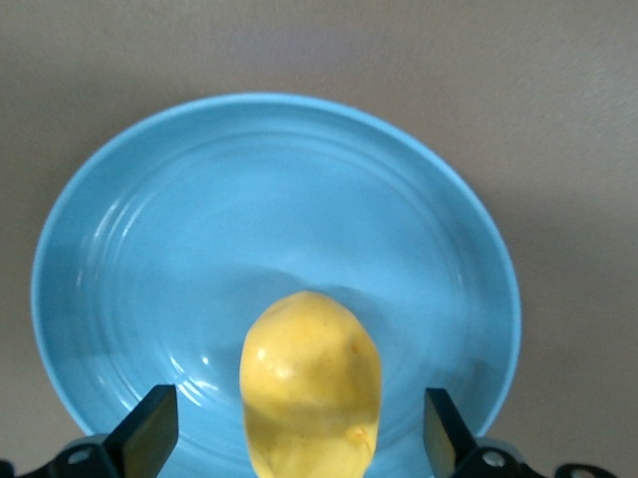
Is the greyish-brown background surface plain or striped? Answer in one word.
Plain
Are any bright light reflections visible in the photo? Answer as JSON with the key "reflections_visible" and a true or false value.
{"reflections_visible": true}
Of the two, the potato at pixel x=309, y=406 and the plate at pixel x=276, y=222, which is closest to the camera?
The potato
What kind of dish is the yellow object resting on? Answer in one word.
Plate
Would you say the surface at x=486, y=253 is behind the surface at x=458, y=474, depth-wise, from the camera's view? True or false?
True
